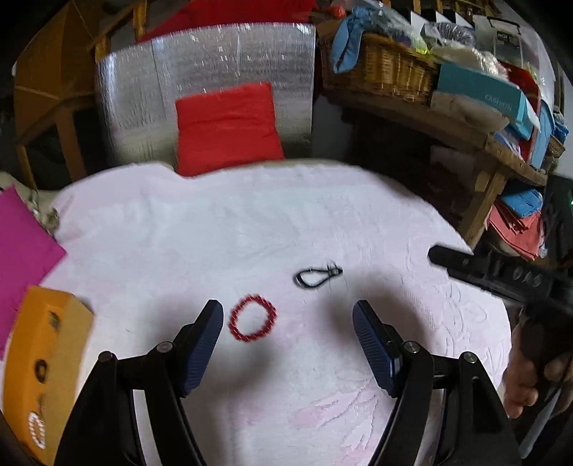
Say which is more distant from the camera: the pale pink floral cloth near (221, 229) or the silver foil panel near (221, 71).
Probably the silver foil panel.
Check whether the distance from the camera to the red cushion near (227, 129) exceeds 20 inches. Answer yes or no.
yes
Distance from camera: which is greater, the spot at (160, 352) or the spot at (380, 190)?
The farther one is the spot at (380, 190).
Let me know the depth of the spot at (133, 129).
Depth: 28.1 inches.
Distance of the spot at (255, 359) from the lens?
8.8 inches or so.
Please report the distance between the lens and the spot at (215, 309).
4.1 inches, roughly.
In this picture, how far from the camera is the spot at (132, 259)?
Roughly 13.3 inches.
